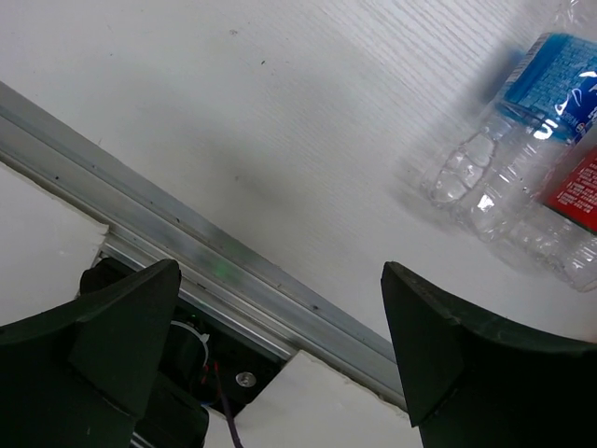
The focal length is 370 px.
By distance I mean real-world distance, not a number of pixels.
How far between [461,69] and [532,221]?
0.133 m

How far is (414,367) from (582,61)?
200mm

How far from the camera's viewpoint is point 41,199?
0.308 m

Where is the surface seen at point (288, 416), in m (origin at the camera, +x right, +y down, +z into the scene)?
(-0.003, 0.198, 0.382)

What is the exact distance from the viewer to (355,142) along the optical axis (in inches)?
10.88

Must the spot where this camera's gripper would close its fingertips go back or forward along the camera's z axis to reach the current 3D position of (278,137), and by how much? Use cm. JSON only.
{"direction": "forward", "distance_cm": 13.0}

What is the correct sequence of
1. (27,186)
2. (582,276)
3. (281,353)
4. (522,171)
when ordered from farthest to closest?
1. (281,353)
2. (27,186)
3. (522,171)
4. (582,276)

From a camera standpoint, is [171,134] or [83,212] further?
[83,212]

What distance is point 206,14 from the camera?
25.0 centimetres

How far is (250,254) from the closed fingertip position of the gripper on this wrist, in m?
0.181

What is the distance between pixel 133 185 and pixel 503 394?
0.314 metres

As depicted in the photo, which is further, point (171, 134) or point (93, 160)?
point (93, 160)

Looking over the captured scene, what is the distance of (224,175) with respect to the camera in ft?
0.967

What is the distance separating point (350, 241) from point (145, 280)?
0.697 feet

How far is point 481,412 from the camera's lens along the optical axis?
0.072 m

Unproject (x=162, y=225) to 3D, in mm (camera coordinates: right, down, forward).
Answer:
(-116, -2, 330)

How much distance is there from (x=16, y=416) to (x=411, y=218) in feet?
0.906

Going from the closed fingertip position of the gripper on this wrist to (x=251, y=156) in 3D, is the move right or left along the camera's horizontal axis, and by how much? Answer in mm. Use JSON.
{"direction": "left", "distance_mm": 26}

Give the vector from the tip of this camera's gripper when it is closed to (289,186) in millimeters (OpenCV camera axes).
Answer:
(4, -50, 145)

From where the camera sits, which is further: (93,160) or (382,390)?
(382,390)

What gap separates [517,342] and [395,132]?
226mm

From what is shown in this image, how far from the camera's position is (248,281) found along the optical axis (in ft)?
1.116

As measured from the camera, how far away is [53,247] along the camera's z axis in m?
0.325

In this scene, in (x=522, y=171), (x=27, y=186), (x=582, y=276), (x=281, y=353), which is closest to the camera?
(x=582, y=276)

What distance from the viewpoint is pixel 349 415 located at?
0.374 m

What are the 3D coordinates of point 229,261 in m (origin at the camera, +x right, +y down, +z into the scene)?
(-0.056, 0.031, 0.333)

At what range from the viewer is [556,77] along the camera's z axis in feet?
0.665
